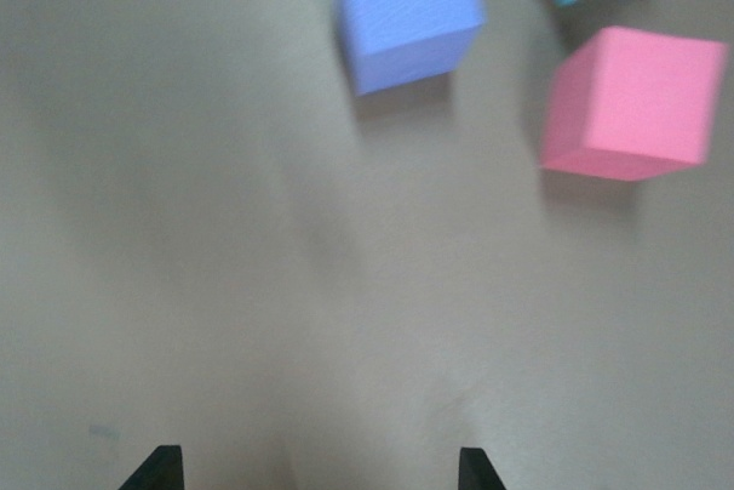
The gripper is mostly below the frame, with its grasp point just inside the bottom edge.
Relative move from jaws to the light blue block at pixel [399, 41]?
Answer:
1.3 inches to the right, 7.1 inches up, 3.1 inches forward.
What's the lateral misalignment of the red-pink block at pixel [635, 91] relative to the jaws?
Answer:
6.0 inches to the right.
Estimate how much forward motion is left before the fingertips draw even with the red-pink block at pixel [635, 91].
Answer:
3.3 inches.
